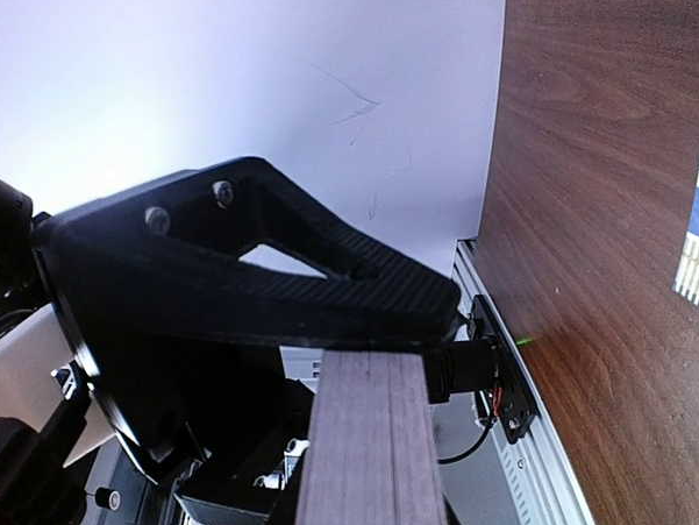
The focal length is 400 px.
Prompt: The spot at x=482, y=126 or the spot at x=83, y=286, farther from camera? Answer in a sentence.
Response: My answer is the spot at x=482, y=126.

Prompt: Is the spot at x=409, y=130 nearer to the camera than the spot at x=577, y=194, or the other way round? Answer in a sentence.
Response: That would be the spot at x=577, y=194.

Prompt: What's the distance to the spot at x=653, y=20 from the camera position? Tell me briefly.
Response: Estimated at 0.161 m.

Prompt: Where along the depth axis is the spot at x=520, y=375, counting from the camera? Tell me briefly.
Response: Roughly 0.382 m.

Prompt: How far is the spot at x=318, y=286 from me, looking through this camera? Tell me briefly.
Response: Close to 0.079 m.

